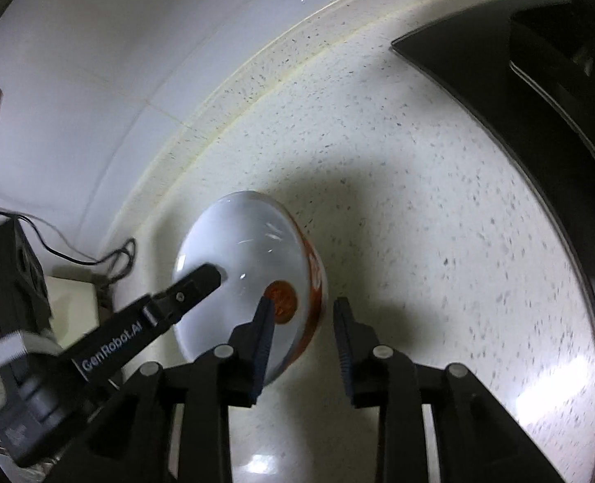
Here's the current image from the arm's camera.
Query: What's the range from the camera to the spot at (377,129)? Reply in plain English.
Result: Relative to the camera, the spot at (377,129) sits at a depth of 15.8 centimeters.
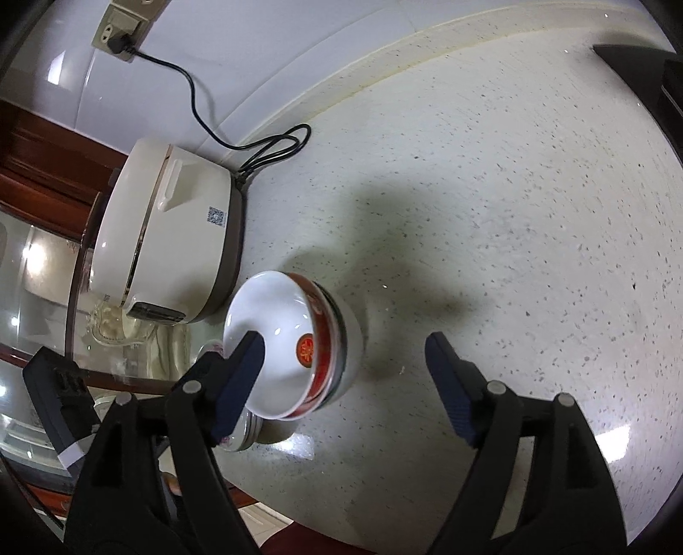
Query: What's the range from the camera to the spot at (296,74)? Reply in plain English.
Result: Relative to the camera, the spot at (296,74) sits at a depth of 28.7 centimeters.
